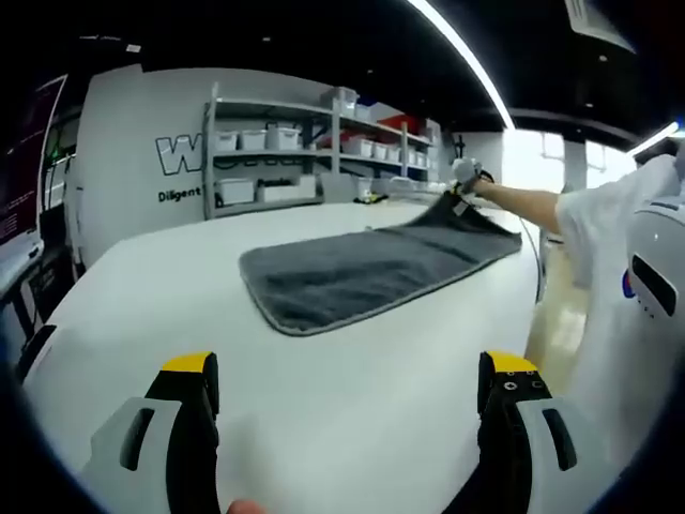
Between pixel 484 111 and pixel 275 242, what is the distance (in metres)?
5.881

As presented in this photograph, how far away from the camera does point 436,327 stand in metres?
0.223

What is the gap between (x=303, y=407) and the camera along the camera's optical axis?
0.436ft

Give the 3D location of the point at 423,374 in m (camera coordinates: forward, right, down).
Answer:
(0.162, 0.062, 0.096)

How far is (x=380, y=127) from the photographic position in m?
3.144

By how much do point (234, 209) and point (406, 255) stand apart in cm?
216.2

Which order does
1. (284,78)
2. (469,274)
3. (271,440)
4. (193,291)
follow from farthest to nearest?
(284,78)
(469,274)
(193,291)
(271,440)

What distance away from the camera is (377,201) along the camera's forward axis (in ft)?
4.803

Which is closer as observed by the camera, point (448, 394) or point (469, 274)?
point (448, 394)

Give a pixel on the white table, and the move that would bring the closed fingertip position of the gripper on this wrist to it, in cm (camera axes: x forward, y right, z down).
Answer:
(353, 407), offset (1.0, 0.7, 5.4)

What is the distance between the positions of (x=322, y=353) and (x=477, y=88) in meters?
4.990

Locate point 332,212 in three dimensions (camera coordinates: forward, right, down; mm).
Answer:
(1051, -72, -210)

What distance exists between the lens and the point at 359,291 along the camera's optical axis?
29.3 centimetres

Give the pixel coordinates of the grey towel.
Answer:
[364,273]

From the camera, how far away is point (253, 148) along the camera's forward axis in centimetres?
208.3

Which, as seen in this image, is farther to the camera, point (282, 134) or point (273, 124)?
point (273, 124)

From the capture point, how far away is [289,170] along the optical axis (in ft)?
9.679

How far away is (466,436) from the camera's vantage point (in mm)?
99

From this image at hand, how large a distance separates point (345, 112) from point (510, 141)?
4.494 metres
